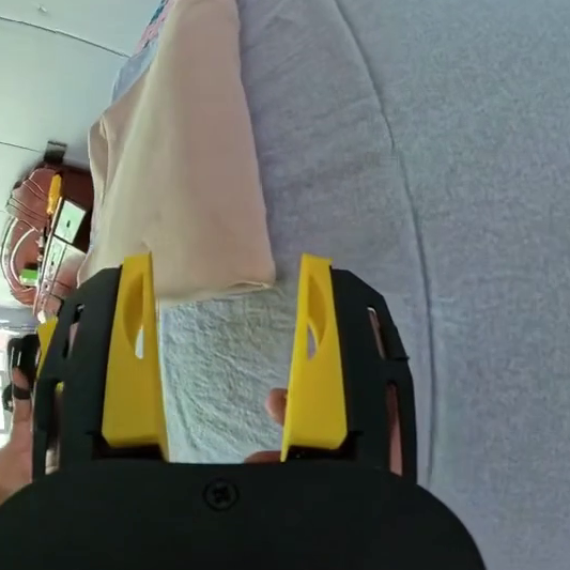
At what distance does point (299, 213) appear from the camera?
0.585ft

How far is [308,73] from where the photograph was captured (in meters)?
0.174

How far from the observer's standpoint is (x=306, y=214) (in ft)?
0.576

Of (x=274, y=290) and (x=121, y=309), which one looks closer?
(x=121, y=309)

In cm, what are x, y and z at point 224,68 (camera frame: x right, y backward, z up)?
(-4.1, -19.0, 16.8)

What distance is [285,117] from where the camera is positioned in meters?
0.188

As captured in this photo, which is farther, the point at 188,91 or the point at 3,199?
the point at 3,199

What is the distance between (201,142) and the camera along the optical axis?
0.179 m

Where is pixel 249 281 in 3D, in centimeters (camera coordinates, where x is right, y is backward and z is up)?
(-2.0, -16.5, 0.2)

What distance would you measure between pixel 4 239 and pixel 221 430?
181.1 centimetres

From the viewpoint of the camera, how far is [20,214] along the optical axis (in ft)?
3.290

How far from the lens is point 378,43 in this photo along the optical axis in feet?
0.456

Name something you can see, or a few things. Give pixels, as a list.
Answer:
- cover (526, 175)

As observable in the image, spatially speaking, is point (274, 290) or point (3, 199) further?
point (3, 199)

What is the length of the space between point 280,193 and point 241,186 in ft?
0.091

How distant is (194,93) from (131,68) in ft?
1.525

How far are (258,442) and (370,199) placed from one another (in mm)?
169

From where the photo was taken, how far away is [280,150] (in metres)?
0.191
